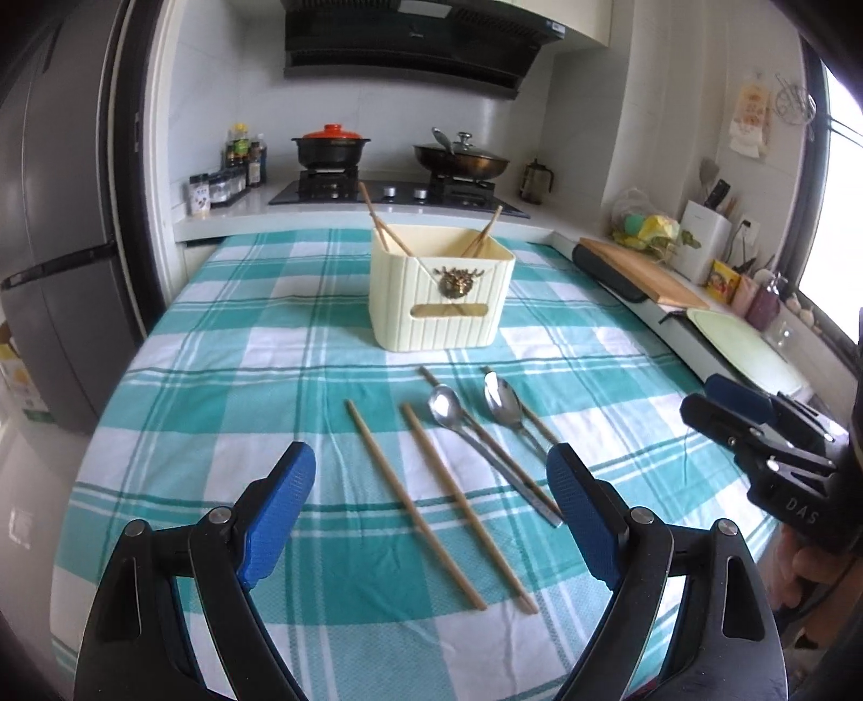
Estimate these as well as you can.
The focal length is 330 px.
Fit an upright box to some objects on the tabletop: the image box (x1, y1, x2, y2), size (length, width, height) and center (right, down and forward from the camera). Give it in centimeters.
- metal spoon: [428, 384, 563, 528]; [17.3, 3.0, 2.4]; [5.9, 9.4, 28.9] cm

